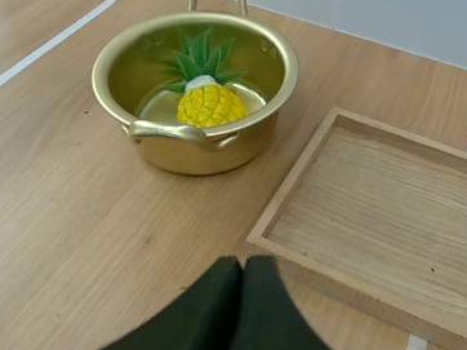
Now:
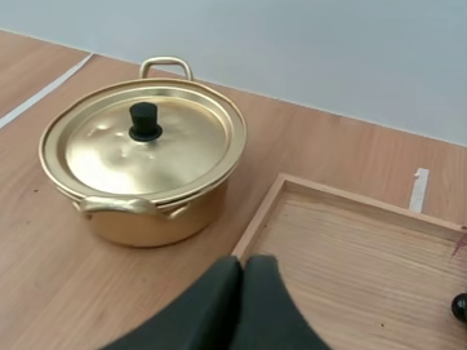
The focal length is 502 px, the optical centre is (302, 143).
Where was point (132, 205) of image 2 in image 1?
[181, 132]
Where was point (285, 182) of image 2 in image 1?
[338, 117]
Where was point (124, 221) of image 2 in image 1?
[173, 147]
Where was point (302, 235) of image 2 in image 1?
[353, 172]
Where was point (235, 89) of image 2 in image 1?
[288, 17]
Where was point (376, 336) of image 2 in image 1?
[425, 280]
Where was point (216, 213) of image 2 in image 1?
[265, 145]
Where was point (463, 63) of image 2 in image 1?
out of view
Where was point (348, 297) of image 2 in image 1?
[399, 239]
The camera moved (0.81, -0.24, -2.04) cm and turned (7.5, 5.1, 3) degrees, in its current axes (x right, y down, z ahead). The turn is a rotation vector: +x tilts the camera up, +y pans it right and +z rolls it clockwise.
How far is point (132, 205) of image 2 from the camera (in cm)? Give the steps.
In image 1: (181, 132)
Lens distortion: small
Without the rotation = (181, 132) rotated by (-7.5, -5.1, -3) degrees = (133, 206)
Shift in x = 133 - 132 = 1 px, too small to triangulate
Depth by eye: about 34.2 cm
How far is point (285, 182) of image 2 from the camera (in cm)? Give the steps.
In image 1: (338, 117)
Lens distortion: small
Without the rotation = (338, 117) rotated by (-7.5, -5.1, -3) degrees = (294, 182)
Shift in x = 294 - 285 = 9 px, too small to triangulate
Depth by eye: about 46.9 cm
